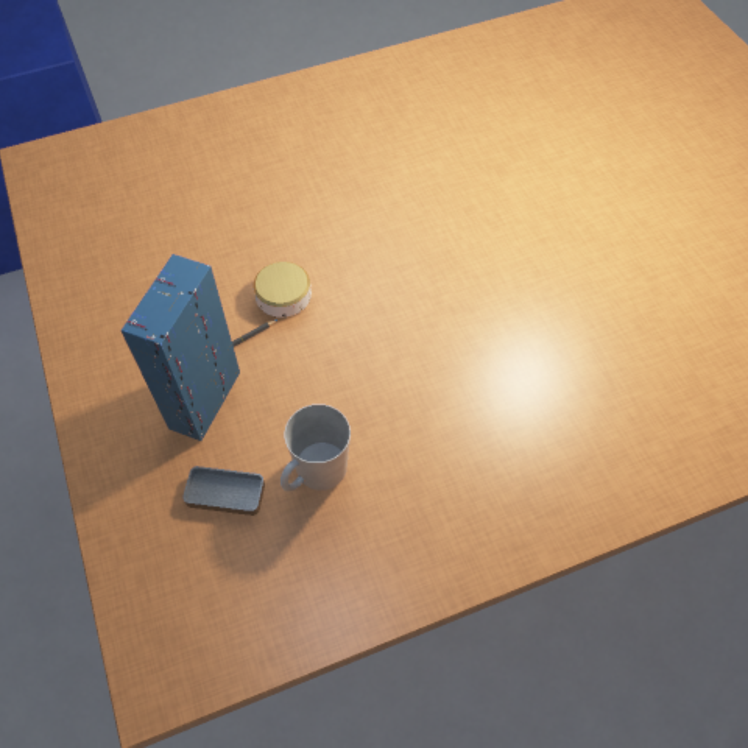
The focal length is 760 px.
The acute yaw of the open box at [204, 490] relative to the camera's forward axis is 83 degrees.
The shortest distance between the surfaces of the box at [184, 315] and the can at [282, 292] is 10.4 cm.
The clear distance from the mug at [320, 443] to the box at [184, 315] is 12.7 cm.
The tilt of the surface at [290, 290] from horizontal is 1 degree.
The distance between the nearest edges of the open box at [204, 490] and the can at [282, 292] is 25.7 cm.
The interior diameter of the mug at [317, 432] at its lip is 7.9 cm.
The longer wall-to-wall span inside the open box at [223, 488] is 9.3 cm.
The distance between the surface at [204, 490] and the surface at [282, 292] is 31.3 cm.
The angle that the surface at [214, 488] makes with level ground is 0 degrees.
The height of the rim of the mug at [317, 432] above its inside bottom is 9.4 cm.
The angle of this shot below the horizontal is 59 degrees.
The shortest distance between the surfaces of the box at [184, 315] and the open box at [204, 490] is 4.4 cm.
